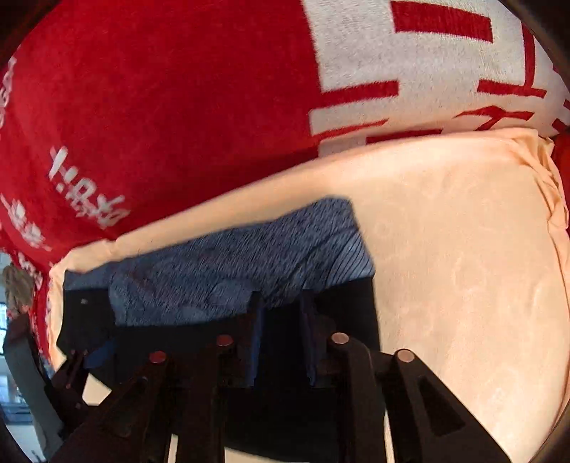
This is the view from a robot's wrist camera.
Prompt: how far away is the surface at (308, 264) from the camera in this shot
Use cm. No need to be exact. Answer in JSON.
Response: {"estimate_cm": 13}

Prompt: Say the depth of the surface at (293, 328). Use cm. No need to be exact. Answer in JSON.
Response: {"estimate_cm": 12}

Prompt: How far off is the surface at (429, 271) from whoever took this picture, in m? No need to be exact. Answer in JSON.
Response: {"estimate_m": 0.11}

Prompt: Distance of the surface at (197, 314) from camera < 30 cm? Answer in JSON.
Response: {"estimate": true}

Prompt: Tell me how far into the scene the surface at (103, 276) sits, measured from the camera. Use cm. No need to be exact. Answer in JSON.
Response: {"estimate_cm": 24}

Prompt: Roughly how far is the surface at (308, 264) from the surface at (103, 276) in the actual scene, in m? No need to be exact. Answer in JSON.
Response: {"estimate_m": 0.29}

